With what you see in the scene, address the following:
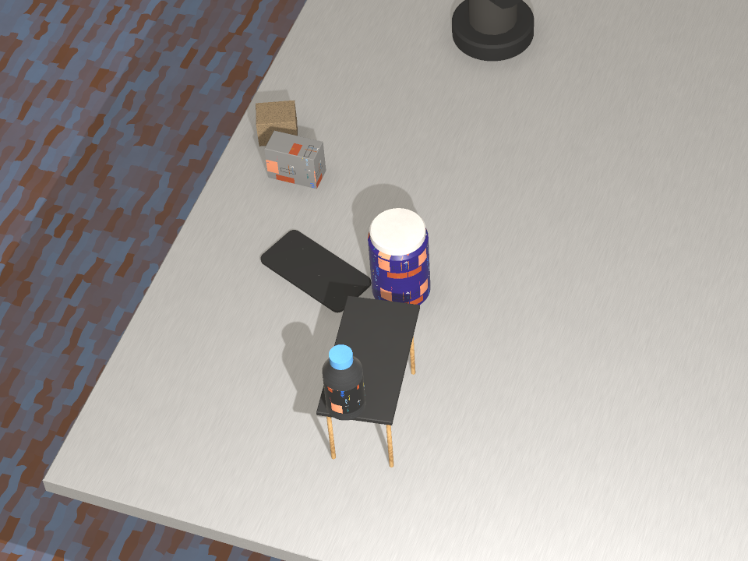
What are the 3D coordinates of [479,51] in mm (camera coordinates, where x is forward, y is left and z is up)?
(3047, -167, 363)

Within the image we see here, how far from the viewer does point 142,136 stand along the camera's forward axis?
3.924m

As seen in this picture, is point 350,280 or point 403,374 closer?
point 403,374

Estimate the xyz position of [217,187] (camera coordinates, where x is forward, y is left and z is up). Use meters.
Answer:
(2.923, 0.237, 0.141)

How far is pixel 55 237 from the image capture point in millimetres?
3764

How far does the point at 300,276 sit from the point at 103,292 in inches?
38.10

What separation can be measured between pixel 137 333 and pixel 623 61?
2.938 ft

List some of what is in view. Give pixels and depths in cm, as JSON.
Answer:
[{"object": "phone", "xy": [315, 270], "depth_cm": 279.9}, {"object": "bottle", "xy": [344, 384], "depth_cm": 242.0}]

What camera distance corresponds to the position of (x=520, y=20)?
306.9 cm

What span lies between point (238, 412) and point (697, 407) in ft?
2.064

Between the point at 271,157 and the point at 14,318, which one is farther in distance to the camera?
the point at 14,318

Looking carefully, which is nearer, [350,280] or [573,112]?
[350,280]

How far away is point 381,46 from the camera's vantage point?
3.098 meters

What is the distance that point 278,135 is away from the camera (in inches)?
113.94

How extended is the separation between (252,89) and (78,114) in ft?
1.186

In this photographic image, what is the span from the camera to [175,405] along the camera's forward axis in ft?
8.756

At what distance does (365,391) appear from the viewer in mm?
2506

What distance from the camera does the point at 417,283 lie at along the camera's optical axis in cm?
271.1
